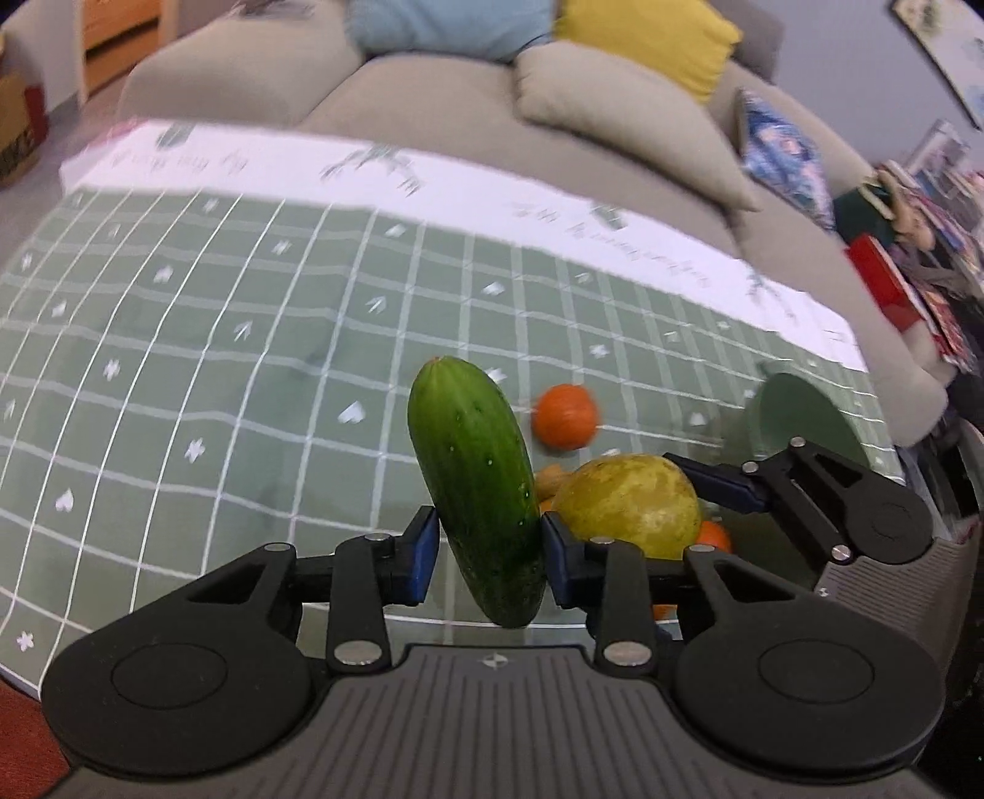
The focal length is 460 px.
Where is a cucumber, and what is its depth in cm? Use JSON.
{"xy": [466, 436], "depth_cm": 11.9}
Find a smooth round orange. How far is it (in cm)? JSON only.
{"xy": [565, 414], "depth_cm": 30.0}
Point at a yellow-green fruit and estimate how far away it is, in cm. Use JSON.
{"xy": [640, 500], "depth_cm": 17.3}
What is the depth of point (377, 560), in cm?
10.2
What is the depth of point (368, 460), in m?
0.279
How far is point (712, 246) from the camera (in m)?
0.613
